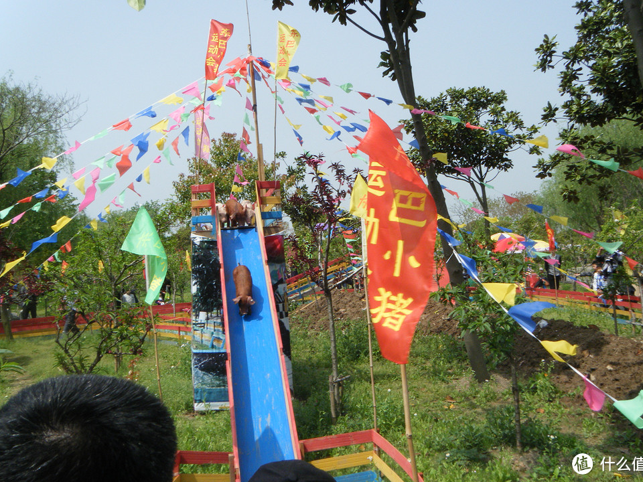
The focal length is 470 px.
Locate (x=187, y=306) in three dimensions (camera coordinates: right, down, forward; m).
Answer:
(-4.84, 2.39, 17.03)

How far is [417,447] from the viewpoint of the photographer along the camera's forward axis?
5.28m

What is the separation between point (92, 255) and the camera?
717 centimetres

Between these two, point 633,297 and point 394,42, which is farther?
point 633,297

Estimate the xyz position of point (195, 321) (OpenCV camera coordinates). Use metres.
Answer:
(-1.94, 1.24, 7.21)

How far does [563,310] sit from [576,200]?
17.3 ft

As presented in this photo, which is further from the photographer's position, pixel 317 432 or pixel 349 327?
pixel 349 327

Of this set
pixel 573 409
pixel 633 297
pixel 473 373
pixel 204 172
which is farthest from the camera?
pixel 204 172

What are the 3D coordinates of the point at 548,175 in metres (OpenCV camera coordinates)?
(3.24, -0.93, 6.68)

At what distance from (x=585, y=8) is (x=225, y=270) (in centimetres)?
652

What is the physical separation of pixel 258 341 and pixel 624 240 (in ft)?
22.9

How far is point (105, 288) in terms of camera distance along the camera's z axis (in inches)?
272

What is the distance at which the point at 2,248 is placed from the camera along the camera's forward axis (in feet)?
27.3

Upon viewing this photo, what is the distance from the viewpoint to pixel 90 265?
283 inches

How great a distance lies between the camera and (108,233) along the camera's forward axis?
768cm

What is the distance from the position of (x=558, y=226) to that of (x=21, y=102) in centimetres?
2738

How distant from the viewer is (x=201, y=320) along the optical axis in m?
7.21

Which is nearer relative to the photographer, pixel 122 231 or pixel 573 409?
pixel 573 409

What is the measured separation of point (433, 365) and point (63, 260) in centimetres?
643

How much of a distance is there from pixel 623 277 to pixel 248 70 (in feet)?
23.6

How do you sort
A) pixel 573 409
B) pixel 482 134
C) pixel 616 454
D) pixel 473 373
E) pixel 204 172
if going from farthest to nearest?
1. pixel 204 172
2. pixel 482 134
3. pixel 473 373
4. pixel 573 409
5. pixel 616 454

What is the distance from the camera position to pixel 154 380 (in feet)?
27.4

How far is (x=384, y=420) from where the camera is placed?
5937mm
